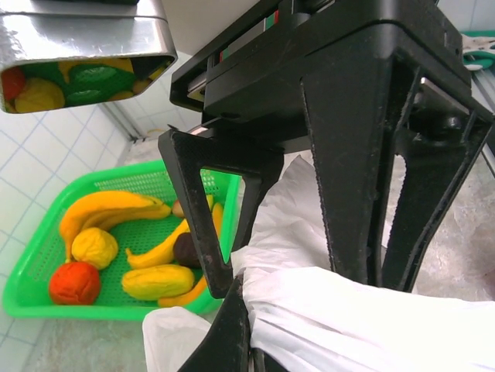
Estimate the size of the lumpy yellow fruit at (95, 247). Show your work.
True span ≈ 7.2 cm
Edges: (75, 239), (115, 255)
Apparent span = √((115 − 75)² + (255 − 239)²) = 43 px
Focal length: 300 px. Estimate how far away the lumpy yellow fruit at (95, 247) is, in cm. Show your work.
Distance = focal length × true span / apparent span = 300 × 7.2 / 43 = 50.2 cm
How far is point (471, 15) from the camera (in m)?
0.55
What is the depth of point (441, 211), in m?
0.09
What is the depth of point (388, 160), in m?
0.07
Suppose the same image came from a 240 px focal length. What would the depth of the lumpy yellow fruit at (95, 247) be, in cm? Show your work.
Distance = focal length × true span / apparent span = 240 × 7.2 / 43 = 40.2 cm
